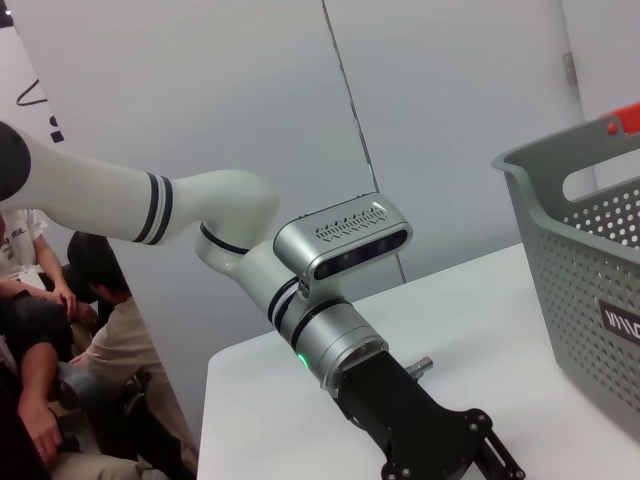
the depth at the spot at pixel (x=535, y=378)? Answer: 53.8 centimetres from the camera.
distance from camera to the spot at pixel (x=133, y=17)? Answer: It's roughly 80.0 centimetres from the lens.
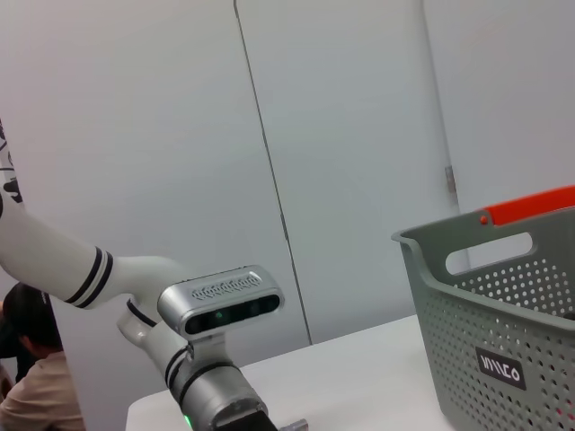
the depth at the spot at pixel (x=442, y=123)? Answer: 92.4 centimetres from the camera.
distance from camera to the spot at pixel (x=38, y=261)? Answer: It's roughly 52.0 centimetres from the lens.
